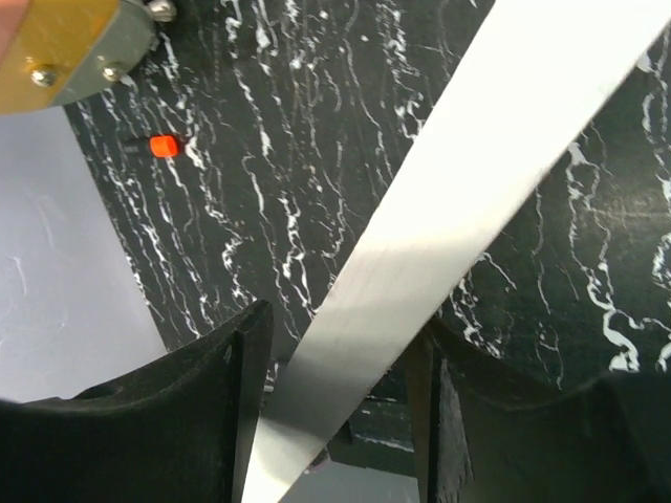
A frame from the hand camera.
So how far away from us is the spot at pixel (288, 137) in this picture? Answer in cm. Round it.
I'd estimate 51 cm.
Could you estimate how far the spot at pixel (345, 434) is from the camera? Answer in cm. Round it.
The depth is 66 cm.
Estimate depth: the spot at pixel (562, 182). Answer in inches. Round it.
Roughly 15 in from the viewpoint.
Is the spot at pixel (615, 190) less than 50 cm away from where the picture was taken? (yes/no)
Yes
